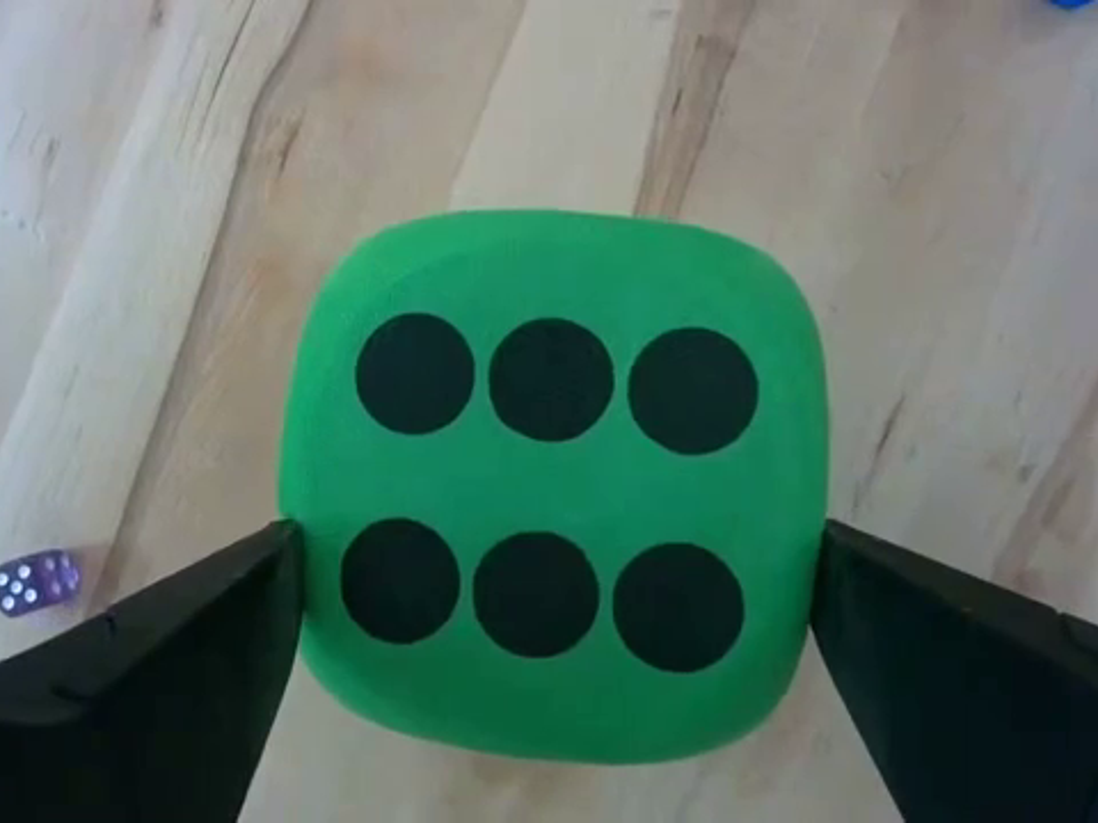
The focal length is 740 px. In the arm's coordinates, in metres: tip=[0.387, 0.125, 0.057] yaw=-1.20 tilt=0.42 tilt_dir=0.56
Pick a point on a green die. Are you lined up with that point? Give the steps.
Green die: at (554, 442)
Spot straight below the gripper: (559, 547)
Offset right in the picture ≈ -0.001 m
Offset up in the picture ≈ 0.015 m
Picture right, in the arm's axes = (cos(yaw), sin(yaw)) = (cos(-1.20), sin(-1.20)) = (0.362, -0.932)
Picture up, in the arm's axes = (-sin(yaw), cos(yaw)) = (0.932, 0.362)
Move = offset right * picture right + offset up * picture up = -0.001 * (0.362, -0.932) + 0.015 * (0.932, 0.362) = (0.014, 0.006) m
Goal = tip + move = (0.387, 0.125) + (0.014, 0.006) = (0.401, 0.131) m
Length of the move = sqrt(0.014^2 + 0.006^2) = 0.015 m
Lined up (within 0.02 m)? 0.015 < 0.02, so yes
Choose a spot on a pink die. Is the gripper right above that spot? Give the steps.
Pink die: at (35, 581)
Spot straight below the gripper: (559, 547)
Offset right in the picture ≈ -0.126 m
Offset up in the picture ≈ -0.016 m
Picture right, in the arm's axes = (cos(yaw), sin(yaw)) = (cos(-1.20), sin(-1.20)) = (0.362, -0.932)
Picture up, in the arm's axes = (-sin(yaw), cos(yaw)) = (0.932, 0.362)
Move = offset right * picture right + offset up * picture up = -0.126 * (0.362, -0.932) + (-0.016) * (0.932, 0.362) = (-0.061, 0.112) m
Goal = tip + move = (0.387, 0.125) + (-0.061, 0.112) = (0.326, 0.237) m
Length of the move = sqrt((-0.061)^2 + 0.112^2) = 0.128 m
Lined up (within 0.02 m)? 0.128 >= 0.02, so no
